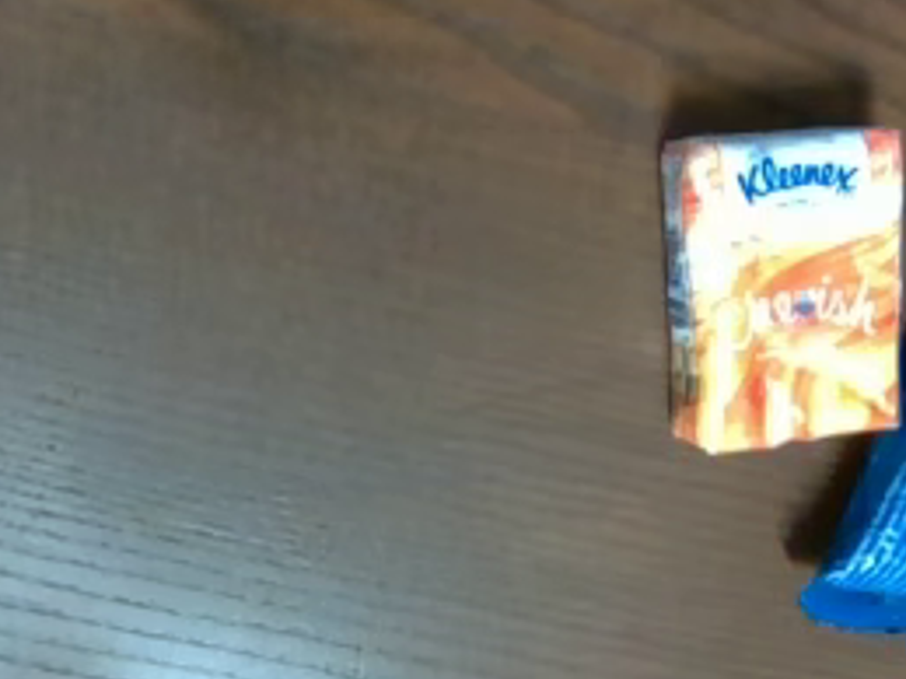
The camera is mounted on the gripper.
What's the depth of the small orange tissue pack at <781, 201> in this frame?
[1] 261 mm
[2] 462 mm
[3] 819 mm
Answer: [1] 261 mm
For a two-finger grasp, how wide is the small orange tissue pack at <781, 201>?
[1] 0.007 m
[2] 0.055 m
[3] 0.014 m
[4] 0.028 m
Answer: [2] 0.055 m
